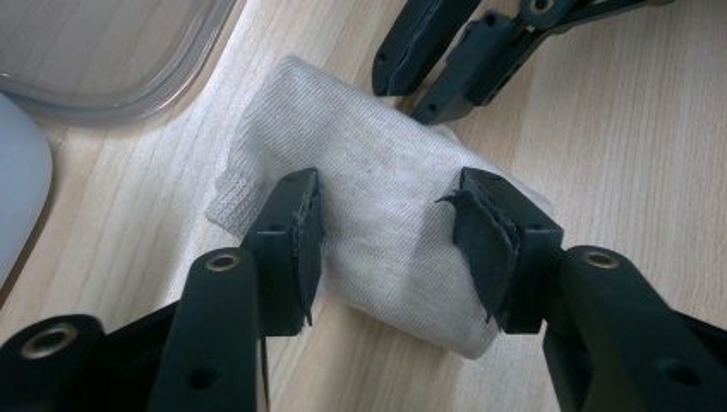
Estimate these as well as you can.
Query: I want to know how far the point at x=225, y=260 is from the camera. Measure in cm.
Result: 7.2 cm
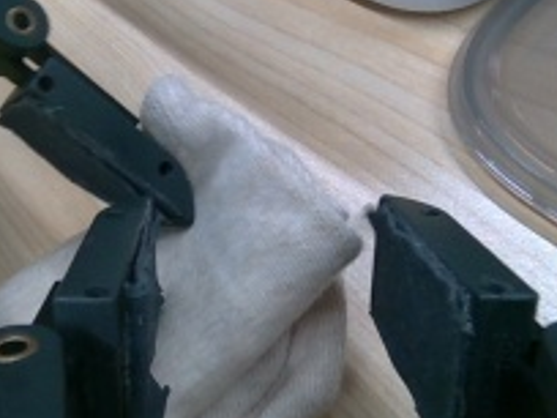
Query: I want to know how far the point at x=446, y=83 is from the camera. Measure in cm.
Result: 15.8 cm
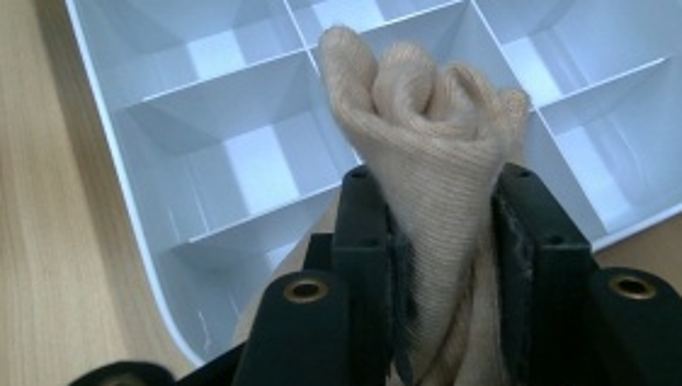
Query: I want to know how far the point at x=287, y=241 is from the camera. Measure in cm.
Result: 24.6 cm
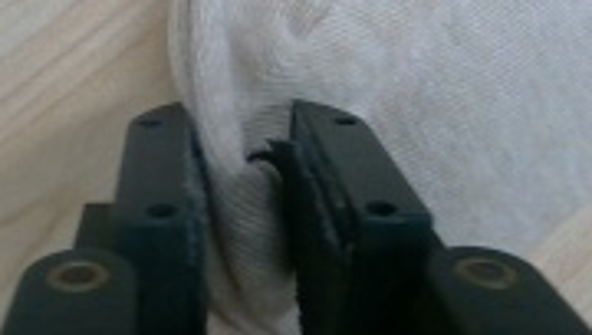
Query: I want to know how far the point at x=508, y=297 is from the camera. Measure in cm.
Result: 7.2 cm
